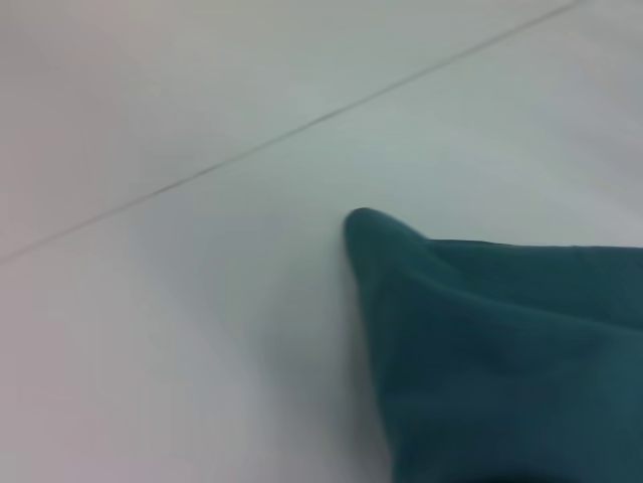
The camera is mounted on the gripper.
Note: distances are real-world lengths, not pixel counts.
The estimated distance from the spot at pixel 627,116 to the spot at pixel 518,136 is 10.2 centimetres.
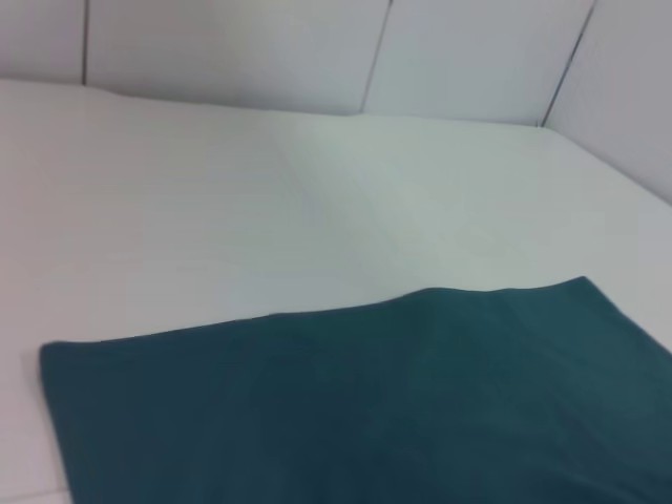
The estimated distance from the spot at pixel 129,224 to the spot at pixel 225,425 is 23.3 centimetres.
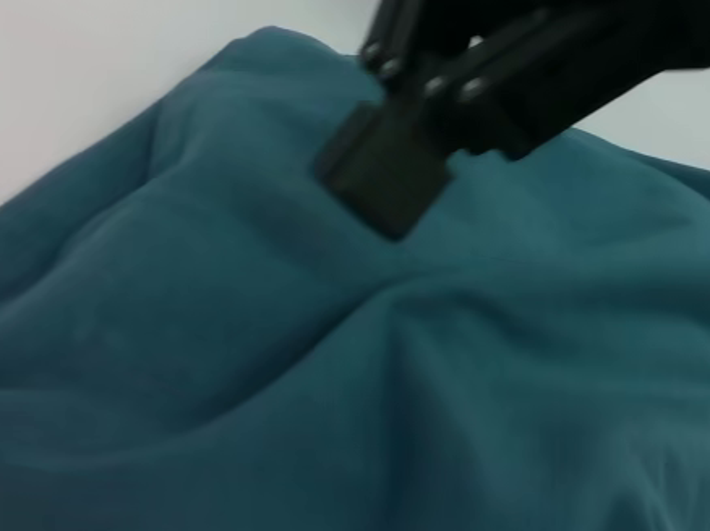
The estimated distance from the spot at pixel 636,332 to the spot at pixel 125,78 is 20.0 centimetres.
